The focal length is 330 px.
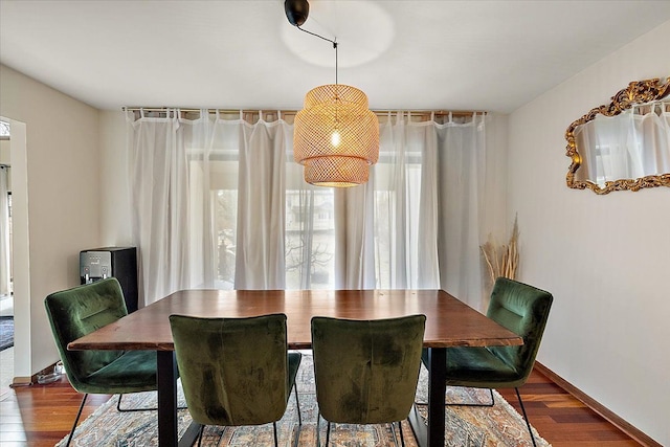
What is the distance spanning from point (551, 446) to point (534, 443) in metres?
0.13

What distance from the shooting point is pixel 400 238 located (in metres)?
3.33

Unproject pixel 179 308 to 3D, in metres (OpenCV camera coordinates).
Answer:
(-0.94, 0.51, 1.99)

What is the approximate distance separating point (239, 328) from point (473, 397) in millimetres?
1939

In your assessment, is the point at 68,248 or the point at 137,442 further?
the point at 68,248

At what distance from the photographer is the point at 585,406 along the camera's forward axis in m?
2.30

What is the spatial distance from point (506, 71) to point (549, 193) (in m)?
1.09

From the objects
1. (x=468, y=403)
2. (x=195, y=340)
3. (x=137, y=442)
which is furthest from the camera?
(x=468, y=403)

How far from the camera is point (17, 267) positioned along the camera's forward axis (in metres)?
2.57

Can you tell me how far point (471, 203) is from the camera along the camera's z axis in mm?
3369

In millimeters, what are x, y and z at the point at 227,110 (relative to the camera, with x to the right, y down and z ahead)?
(-1078, -1136, 3301)

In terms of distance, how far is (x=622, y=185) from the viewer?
81.4 inches

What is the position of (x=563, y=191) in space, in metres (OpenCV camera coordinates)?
(1.83, -0.26, 2.62)

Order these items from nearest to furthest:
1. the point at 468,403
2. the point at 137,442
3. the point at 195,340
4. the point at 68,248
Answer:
the point at 195,340 → the point at 137,442 → the point at 468,403 → the point at 68,248

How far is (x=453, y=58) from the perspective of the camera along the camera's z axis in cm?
223

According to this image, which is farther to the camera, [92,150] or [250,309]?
[92,150]

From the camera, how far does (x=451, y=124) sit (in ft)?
11.0

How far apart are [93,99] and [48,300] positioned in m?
2.20

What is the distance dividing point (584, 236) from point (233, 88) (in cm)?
296

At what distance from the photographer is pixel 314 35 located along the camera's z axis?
193cm

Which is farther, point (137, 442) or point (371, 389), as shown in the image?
point (137, 442)

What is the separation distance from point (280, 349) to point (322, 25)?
1702mm

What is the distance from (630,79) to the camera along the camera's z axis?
204 centimetres
